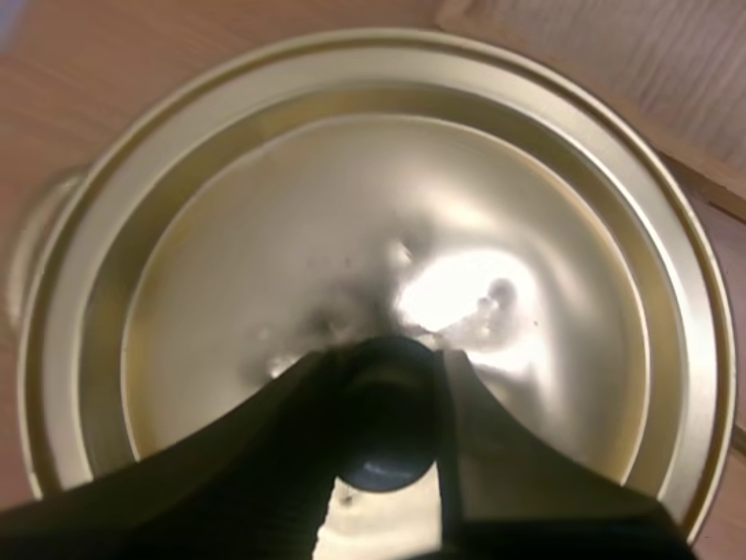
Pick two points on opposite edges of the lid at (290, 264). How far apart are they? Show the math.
Actual size ≈ 17.2 cm
Edges: (48, 248), (725, 295)
Size in pixels = √((725 - 48)² + (295 - 248)²) = 679 px
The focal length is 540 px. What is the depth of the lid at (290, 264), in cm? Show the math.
Distance = focal length × actual size / size in pixels = 540 × 17.2 / 679 = 13.7 cm
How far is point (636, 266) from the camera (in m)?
0.145
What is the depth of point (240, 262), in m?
0.146
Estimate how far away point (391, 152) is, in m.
0.144
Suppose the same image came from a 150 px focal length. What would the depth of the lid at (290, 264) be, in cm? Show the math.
Distance = focal length × actual size / size in pixels = 150 × 17.2 / 679 = 3.8 cm
